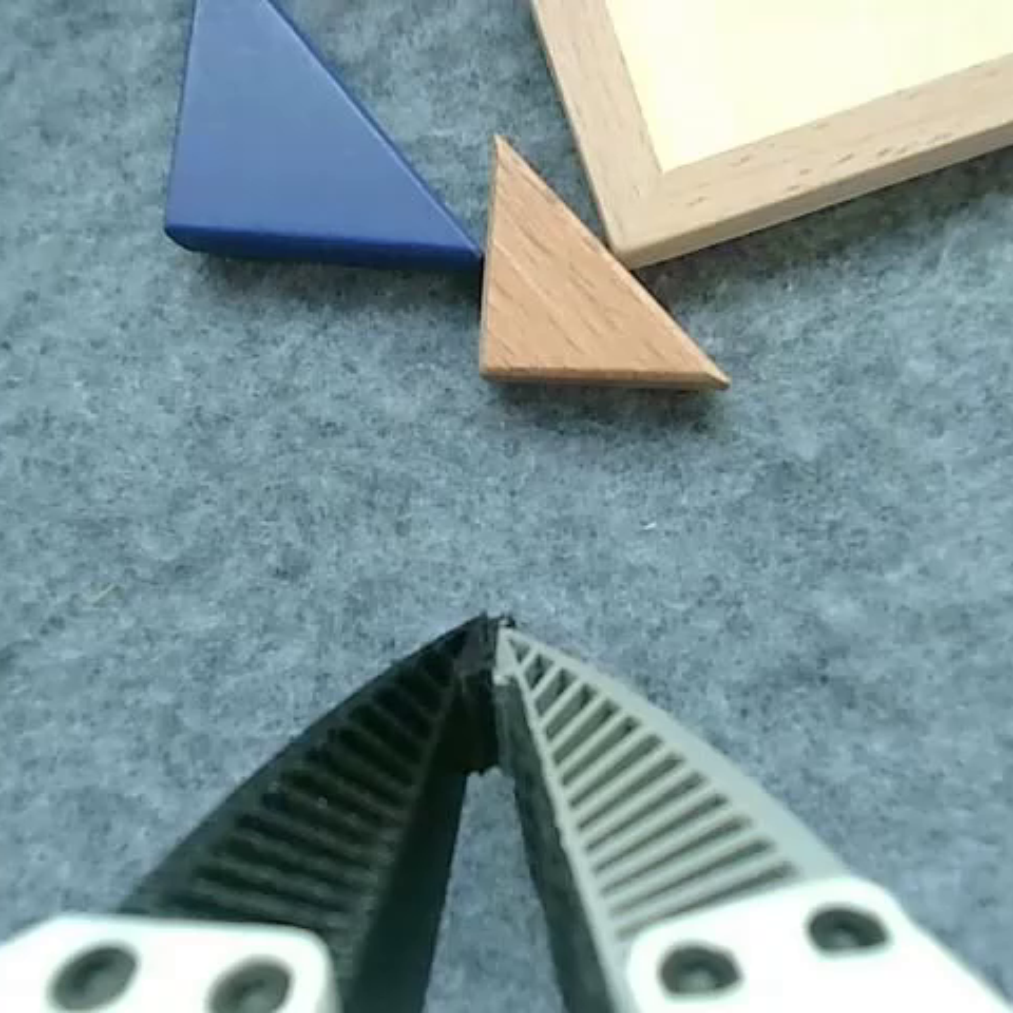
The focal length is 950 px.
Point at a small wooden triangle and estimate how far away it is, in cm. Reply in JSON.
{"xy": [568, 317], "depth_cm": 13.0}
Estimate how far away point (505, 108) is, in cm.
14.3
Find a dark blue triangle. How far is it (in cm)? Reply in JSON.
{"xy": [285, 169], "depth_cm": 13.7}
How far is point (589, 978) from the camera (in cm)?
8.0
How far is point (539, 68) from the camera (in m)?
0.143
